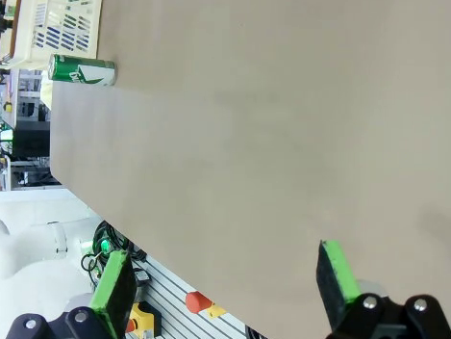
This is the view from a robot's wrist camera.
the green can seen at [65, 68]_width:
44 mm
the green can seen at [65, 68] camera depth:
585 mm
